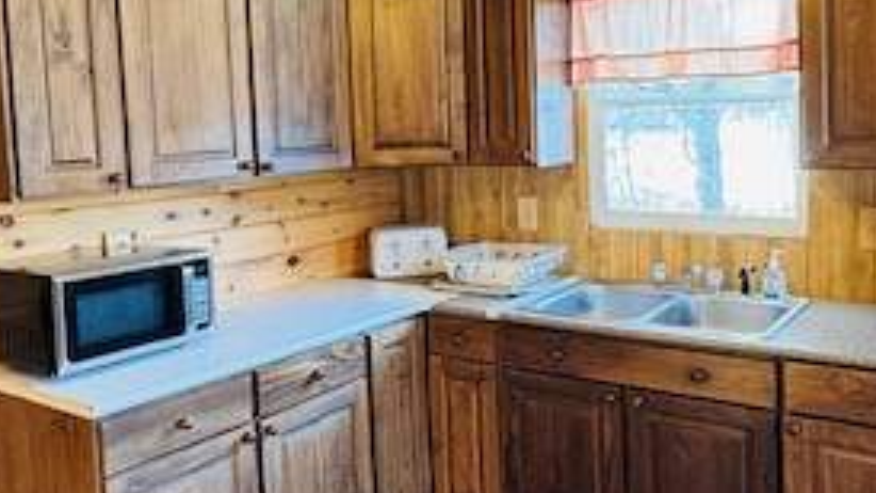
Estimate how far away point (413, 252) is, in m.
3.451
